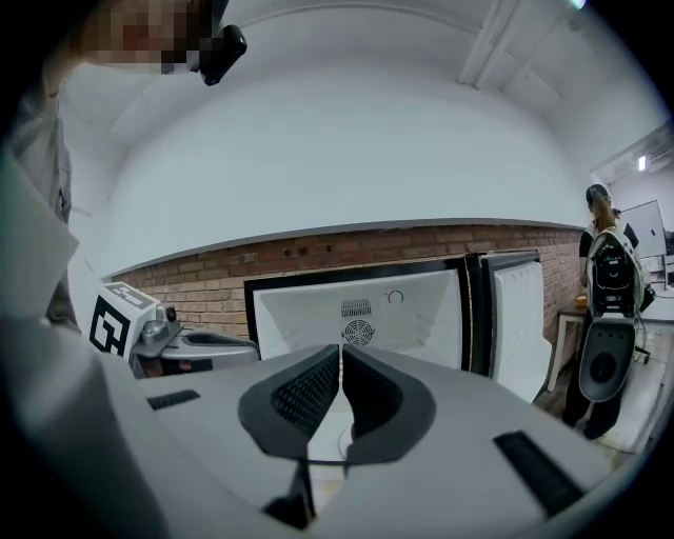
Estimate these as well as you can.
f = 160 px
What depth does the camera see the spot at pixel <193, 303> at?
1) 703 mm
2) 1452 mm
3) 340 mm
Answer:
1
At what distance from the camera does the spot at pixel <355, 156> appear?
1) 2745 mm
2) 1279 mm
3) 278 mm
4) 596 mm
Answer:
4
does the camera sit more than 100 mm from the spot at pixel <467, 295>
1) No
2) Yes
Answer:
2
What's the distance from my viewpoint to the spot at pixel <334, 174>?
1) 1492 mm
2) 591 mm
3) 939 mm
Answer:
2
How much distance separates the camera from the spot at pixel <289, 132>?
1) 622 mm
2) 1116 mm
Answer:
1
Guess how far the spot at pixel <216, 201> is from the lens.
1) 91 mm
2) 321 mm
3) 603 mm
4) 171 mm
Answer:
3
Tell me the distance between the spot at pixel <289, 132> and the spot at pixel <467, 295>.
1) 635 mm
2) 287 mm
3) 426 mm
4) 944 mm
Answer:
4
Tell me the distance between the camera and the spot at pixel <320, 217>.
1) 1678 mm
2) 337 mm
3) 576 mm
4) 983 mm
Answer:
3
